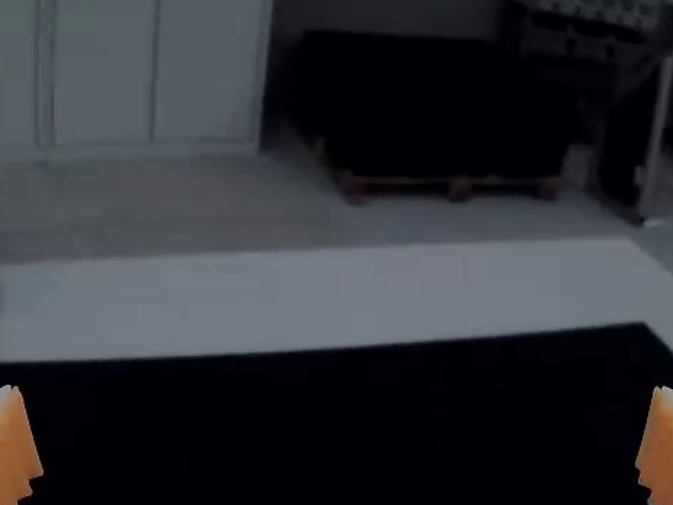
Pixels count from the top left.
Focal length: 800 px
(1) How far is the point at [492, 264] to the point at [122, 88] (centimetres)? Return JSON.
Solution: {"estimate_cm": 261.8}
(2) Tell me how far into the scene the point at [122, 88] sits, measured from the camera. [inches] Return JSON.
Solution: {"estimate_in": 133.0}
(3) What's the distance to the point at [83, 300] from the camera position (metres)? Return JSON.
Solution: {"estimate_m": 0.950}
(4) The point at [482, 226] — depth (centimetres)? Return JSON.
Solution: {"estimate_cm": 326.6}
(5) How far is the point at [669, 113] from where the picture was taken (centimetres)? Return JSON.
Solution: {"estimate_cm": 342.1}
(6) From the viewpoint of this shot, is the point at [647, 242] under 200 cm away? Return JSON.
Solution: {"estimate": false}
